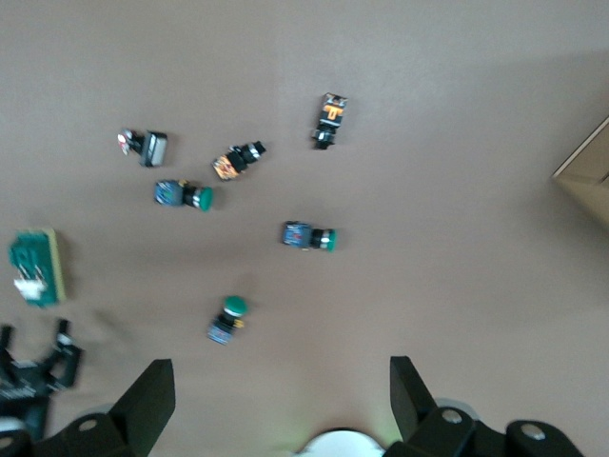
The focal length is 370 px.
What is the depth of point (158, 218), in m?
0.577
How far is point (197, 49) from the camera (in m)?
0.510
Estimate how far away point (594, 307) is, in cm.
63.2
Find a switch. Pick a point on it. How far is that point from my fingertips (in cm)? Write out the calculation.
Where the fingertips would meet: at (282, 364), depth ≈ 16.4 cm
Switch: at (36, 267), depth ≈ 55.1 cm
Forward = object depth − fingertip depth = 55.1 − 16.4 = 38.7 cm
Right of the fingertips ≈ -39.8 cm
Down from the fingertips ≈ -0.4 cm
Total distance = √(forward² + right² + down²) = √(38.7² + (-39.8)² + (-0.4)²) = 55.5 cm
